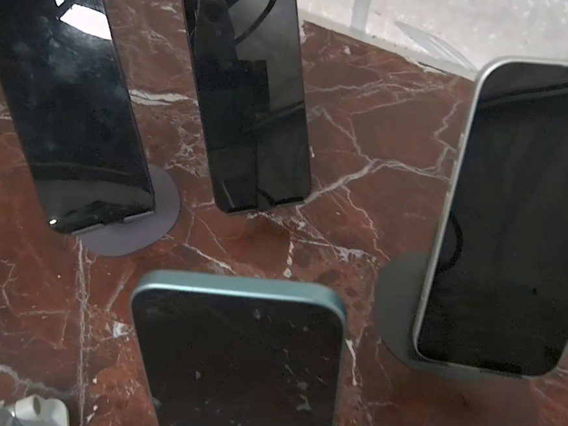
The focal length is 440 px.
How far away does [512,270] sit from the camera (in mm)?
215

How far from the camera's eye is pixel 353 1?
19.65 inches

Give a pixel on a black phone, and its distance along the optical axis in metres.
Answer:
(64, 98), 0.260 metres

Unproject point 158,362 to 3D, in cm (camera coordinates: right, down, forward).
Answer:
(-4.5, 5.0, 15.6)

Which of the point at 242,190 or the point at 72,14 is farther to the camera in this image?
the point at 242,190

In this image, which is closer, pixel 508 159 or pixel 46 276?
pixel 508 159

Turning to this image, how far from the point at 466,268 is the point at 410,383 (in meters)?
0.091

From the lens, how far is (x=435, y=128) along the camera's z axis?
0.395m

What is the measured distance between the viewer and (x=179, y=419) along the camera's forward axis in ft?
0.574

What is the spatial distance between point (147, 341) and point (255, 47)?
194mm

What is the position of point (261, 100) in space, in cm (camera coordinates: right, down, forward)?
(-1.6, -7.0, 29.4)

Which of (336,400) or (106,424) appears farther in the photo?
(106,424)

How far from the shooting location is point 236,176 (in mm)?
311

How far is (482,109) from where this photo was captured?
187mm

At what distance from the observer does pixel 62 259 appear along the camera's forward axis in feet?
1.062

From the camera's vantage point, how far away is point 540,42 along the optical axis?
16.47 inches

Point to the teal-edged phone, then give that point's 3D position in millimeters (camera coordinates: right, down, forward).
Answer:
(240, 396), at (-17, 63, 162)

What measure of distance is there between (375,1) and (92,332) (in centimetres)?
41.7

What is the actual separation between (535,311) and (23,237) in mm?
346
